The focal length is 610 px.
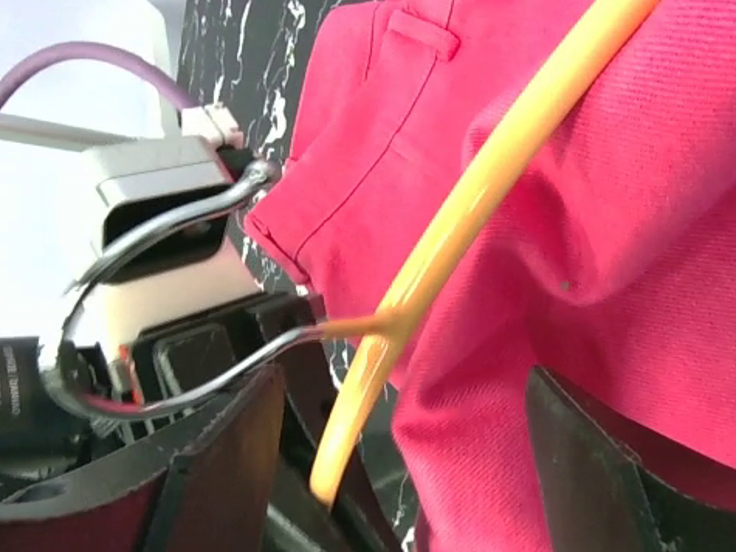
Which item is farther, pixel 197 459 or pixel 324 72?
pixel 324 72

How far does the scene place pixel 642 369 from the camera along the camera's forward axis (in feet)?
0.657

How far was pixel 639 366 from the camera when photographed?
201 mm

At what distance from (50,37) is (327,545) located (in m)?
0.672

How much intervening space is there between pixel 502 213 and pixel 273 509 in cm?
10.7

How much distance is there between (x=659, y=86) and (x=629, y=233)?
3.6 centimetres

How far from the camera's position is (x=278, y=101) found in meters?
0.490

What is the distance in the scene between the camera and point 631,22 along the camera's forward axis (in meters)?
0.128

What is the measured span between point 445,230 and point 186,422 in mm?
74

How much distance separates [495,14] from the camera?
11.29 inches

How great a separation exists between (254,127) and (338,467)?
0.399 m

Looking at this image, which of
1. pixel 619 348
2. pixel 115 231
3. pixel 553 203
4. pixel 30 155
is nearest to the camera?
pixel 553 203

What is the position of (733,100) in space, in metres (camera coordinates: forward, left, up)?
(0.117, -0.073, 0.035)

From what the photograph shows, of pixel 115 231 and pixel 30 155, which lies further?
pixel 30 155

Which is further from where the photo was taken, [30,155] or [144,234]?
[30,155]

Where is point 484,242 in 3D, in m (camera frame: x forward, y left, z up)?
(0.165, -0.032, 0.009)

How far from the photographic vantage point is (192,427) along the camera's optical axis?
10.3cm

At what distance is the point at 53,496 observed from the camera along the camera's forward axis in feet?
0.238

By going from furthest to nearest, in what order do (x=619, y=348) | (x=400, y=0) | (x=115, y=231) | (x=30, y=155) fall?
(x=30, y=155)
(x=400, y=0)
(x=619, y=348)
(x=115, y=231)

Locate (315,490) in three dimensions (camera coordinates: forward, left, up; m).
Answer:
(0.180, 0.016, -0.064)

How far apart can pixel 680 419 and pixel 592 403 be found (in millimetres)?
104

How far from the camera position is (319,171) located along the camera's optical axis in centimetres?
34.0

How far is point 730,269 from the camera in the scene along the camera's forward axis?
0.176 metres
